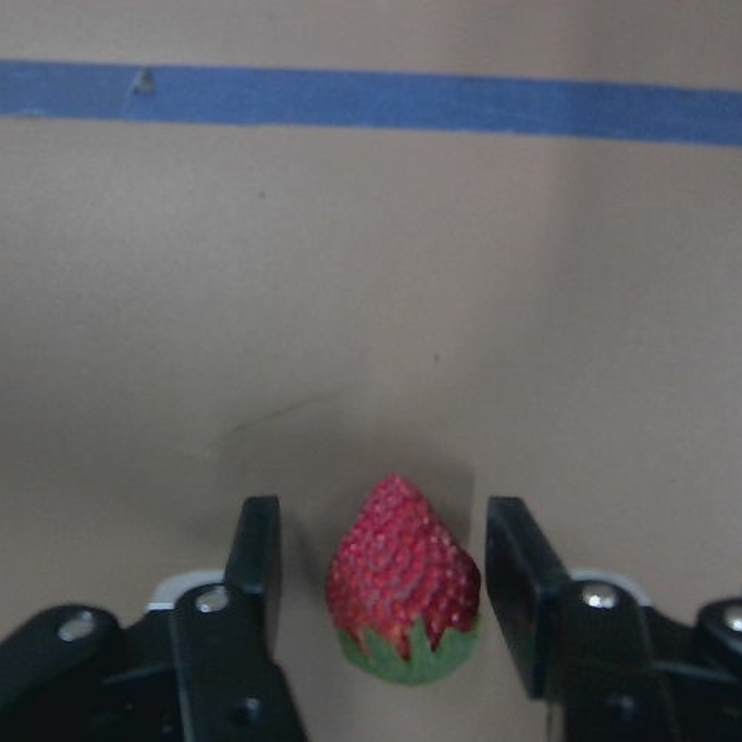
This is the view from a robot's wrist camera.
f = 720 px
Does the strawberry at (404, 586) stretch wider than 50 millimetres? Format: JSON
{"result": false}
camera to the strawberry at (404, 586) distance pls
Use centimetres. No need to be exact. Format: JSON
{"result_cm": 13}
